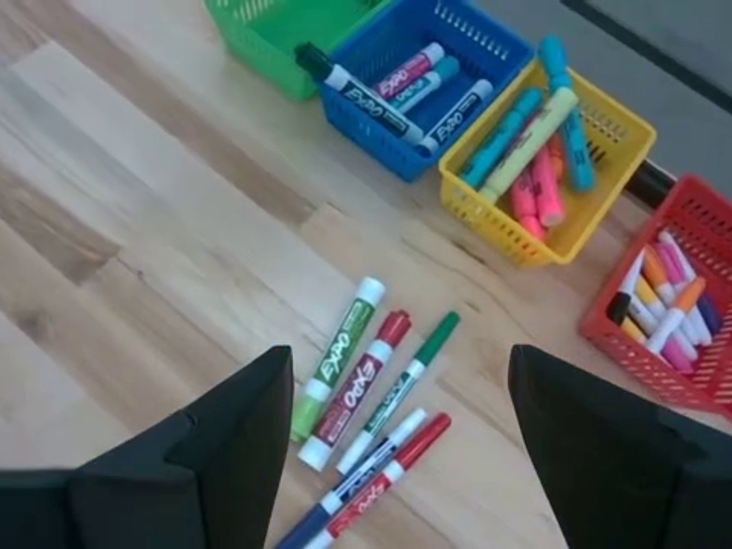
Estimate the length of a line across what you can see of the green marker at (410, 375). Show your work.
Actual size ≈ 13.6 cm
Opposite edges: (340, 472), (456, 313)
Size in pixels = √((456 - 340)² + (472 - 313)²) = 197 px
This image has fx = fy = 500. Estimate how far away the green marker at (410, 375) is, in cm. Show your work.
Distance from the camera = focal length · actual size / size in pixels = 500 · 13.6 / 197 = 34.5 cm
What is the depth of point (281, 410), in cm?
9.2
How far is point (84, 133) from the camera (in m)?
0.385
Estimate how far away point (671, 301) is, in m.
0.381
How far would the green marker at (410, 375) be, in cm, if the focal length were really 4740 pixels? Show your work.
Distance from the camera = focal length · actual size / size in pixels = 4740 · 13.6 / 197 = 327.2 cm
